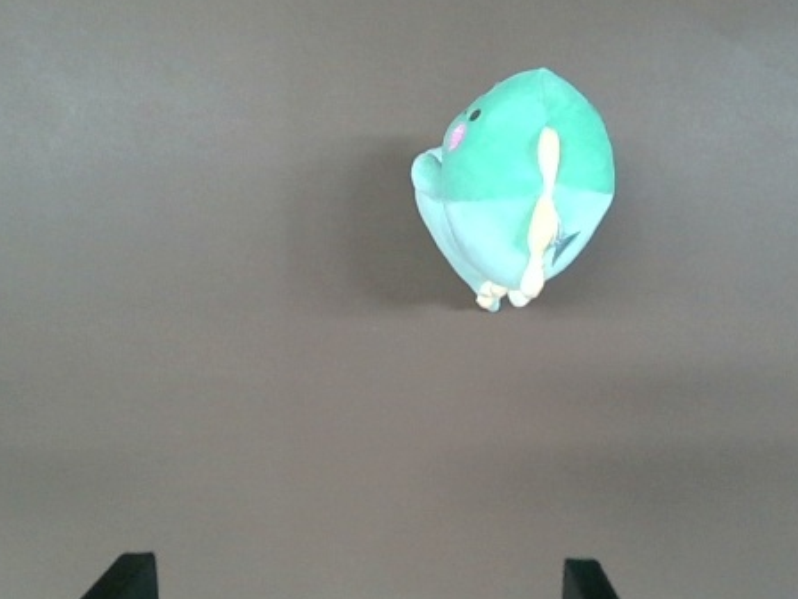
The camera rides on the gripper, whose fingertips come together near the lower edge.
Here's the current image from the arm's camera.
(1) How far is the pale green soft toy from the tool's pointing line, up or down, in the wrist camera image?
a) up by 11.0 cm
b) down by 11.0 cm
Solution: a
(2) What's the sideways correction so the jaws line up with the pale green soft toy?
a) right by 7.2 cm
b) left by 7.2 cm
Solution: a
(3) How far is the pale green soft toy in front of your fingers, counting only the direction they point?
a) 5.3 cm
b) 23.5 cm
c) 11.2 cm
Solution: b
